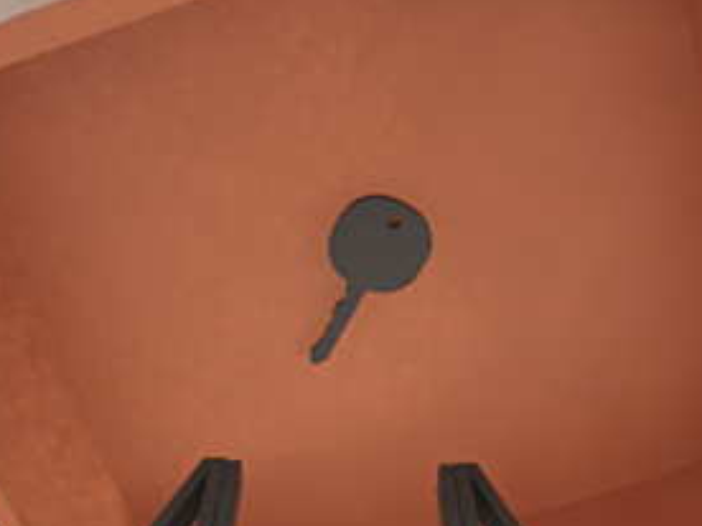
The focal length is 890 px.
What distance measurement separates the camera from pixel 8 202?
24.2 centimetres

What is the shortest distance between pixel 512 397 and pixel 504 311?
0.097 feet

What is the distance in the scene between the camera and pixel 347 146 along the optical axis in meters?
0.23

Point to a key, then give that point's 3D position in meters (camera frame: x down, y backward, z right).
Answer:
(372, 257), at (-0.001, -0.246, 0.006)

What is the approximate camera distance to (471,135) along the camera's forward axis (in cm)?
23.4

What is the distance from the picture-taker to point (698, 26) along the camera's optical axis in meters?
0.21

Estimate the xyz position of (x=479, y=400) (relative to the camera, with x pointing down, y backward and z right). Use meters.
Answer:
(0.041, -0.269, 0.039)

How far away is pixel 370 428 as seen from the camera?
0.27 meters

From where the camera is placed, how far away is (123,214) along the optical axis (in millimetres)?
243

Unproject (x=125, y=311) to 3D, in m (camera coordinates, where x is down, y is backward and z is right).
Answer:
(0.014, -0.256, -0.064)

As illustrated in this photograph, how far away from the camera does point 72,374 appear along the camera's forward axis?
0.27 m

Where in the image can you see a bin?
[540, 321]

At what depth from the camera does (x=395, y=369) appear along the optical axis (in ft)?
0.87

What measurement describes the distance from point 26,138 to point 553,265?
147mm

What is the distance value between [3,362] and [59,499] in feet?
0.13
